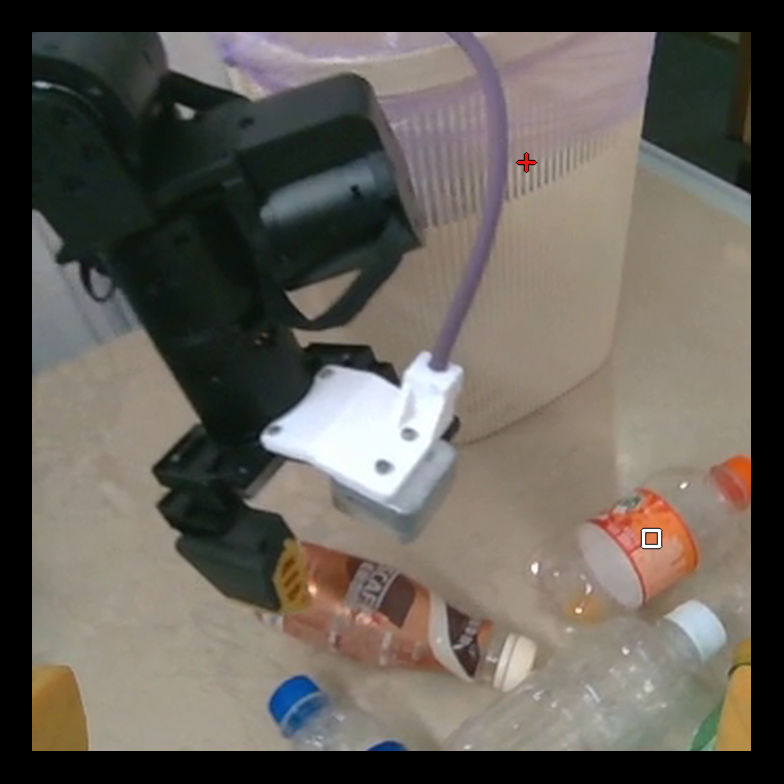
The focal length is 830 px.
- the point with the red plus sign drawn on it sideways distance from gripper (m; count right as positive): 0.067
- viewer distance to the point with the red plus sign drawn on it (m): 0.455
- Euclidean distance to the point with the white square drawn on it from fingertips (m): 0.400
